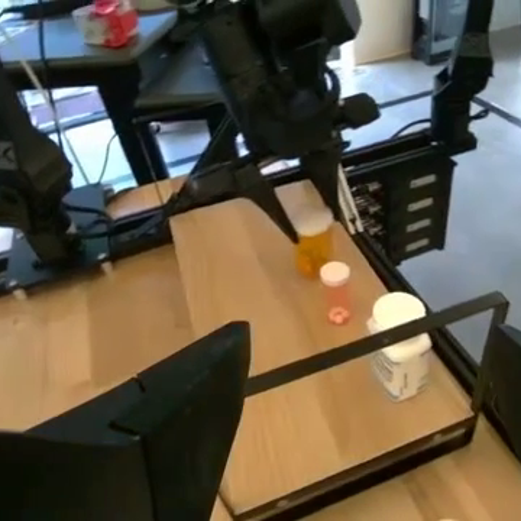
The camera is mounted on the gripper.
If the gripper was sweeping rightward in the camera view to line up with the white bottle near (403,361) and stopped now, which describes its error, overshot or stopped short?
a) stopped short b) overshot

a

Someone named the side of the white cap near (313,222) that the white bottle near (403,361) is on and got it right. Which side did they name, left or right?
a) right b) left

a

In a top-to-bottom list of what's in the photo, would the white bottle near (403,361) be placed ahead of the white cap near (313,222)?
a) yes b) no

b

